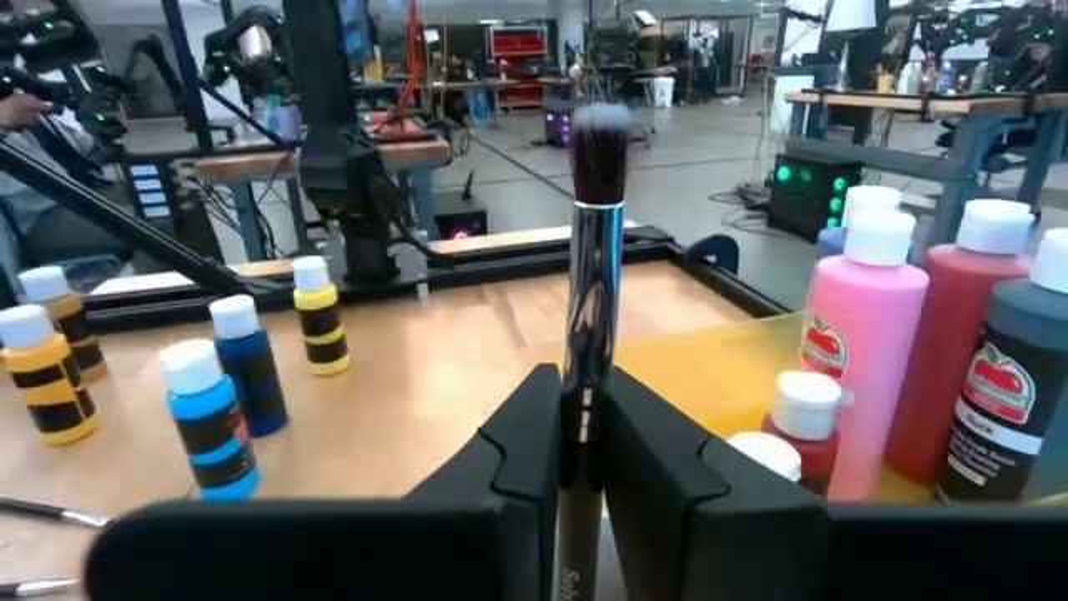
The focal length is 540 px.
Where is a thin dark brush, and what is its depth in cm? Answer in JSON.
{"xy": [598, 139], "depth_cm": 7.7}
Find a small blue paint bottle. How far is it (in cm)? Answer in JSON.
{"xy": [202, 398], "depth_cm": 30.3}
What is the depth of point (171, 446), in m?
0.384
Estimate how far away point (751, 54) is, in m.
5.575
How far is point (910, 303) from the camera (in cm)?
26.0
